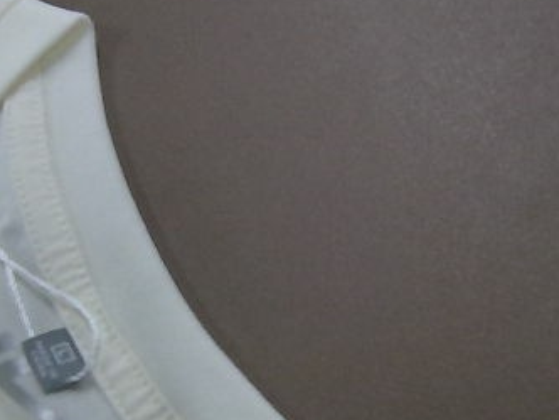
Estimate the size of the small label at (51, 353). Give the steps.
Actual size ≈ 1.5 cm
Opposite edges: (42, 335), (67, 385)
Size in pixels = √((67 - 42)² + (385 - 335)²) = 56 px
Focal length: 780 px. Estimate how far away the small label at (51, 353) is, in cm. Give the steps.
Distance = focal length · actual size / size in pixels = 780 · 1.5 / 56 = 20.9 cm
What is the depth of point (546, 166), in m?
0.195
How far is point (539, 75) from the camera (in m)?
0.204
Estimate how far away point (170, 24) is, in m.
0.224
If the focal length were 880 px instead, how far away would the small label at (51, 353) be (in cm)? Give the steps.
Distance = focal length · actual size / size in pixels = 880 · 1.5 / 56 = 23.6 cm
